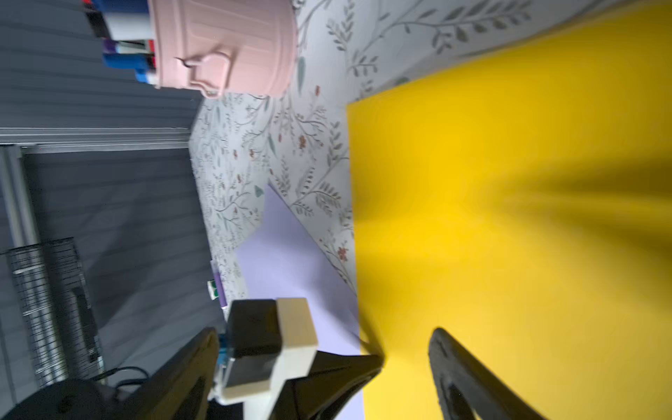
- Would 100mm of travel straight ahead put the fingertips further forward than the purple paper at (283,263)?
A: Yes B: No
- B: No
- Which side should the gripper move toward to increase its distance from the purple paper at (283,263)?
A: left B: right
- B: right
